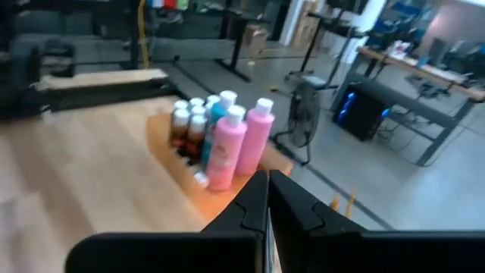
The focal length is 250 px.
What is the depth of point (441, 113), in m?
2.337
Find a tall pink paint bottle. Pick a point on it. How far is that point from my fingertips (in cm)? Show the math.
Where the fingertips would meet: pixel (271, 178), depth ≈ 10.9 cm
Tall pink paint bottle: pixel (231, 127), depth ≈ 39.0 cm
Ahead = object depth - fingertip depth = 39.0 - 10.9 = 28.1 cm
Right of the fingertips ≈ -3.6 cm
Down from the fingertips ≈ -3.2 cm
Total distance = √(ahead² + right² + down²) = √(28.1² + (-3.6)² + (-3.2)²) = 28.5 cm
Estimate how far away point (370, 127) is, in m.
2.560
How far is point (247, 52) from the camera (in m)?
4.080
